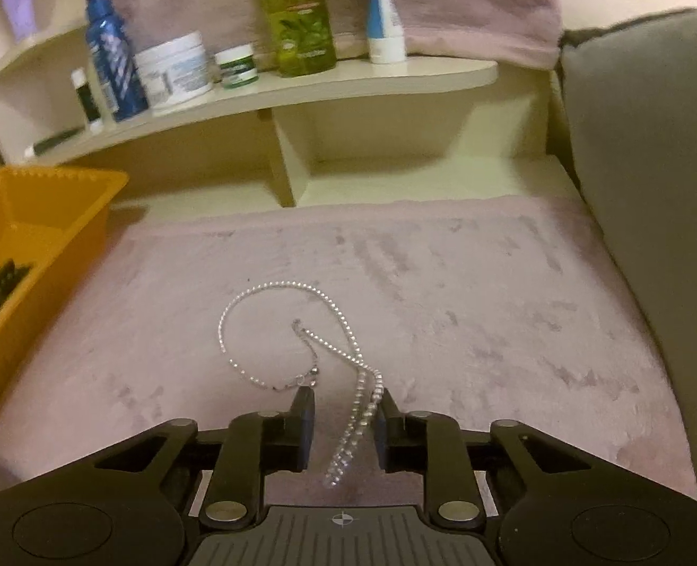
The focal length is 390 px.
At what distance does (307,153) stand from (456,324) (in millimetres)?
225

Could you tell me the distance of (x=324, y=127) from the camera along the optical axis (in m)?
0.363

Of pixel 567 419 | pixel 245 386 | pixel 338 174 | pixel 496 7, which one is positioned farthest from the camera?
pixel 338 174

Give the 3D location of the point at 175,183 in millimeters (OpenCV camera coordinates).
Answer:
(-196, -115, 415)

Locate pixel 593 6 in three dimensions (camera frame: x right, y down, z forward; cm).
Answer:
(22.5, -25.6, 24.5)

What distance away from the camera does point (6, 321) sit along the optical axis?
191 millimetres

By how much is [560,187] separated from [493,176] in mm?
60

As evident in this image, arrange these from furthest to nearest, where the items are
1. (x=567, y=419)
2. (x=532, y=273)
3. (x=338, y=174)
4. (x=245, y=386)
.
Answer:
1. (x=338, y=174)
2. (x=532, y=273)
3. (x=245, y=386)
4. (x=567, y=419)

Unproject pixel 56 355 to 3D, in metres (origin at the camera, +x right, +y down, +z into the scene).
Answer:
(-0.208, 0.050, 0.225)

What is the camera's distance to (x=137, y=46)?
298mm

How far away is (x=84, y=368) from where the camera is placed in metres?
0.213

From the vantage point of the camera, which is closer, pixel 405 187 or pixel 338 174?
pixel 405 187

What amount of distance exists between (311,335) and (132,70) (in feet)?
1.010

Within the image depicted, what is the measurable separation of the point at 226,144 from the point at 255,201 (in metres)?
0.101

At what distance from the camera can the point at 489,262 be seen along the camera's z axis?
9.11 inches

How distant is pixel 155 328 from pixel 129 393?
0.050 meters

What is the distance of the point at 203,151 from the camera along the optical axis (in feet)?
1.319

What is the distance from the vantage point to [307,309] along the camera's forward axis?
224 mm

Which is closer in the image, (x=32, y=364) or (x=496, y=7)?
(x=32, y=364)

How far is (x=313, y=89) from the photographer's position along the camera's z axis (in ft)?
0.827

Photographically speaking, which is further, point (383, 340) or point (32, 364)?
point (32, 364)

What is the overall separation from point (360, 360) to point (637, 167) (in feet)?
0.622

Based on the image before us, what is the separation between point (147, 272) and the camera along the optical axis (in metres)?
0.282
